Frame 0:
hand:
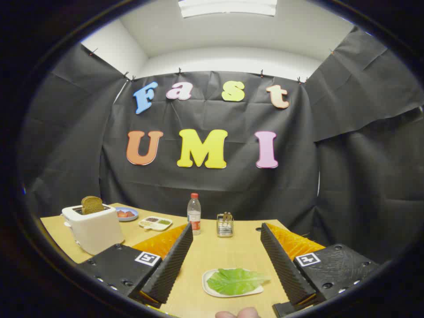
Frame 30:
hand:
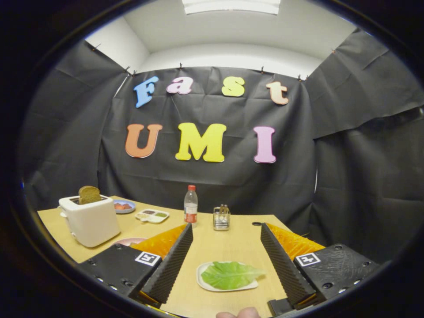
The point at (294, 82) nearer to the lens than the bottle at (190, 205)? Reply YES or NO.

NO

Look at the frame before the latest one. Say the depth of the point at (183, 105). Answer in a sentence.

The estimated depth of the point at (183, 105) from the camera is 1101 millimetres.

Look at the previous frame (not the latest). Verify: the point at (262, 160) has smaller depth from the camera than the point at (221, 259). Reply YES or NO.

NO

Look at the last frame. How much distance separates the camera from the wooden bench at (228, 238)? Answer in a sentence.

Along the camera's viewing axis, the wooden bench at (228, 238) is 491 millimetres out.

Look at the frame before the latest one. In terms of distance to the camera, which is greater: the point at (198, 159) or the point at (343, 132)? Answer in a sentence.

Between the point at (343, 132) and the point at (198, 159), the one that lies farther from the camera is the point at (198, 159).

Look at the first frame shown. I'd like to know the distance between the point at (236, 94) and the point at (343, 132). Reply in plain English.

Straight-line distance, the point at (236, 94) to the point at (343, 132): 903 millimetres.

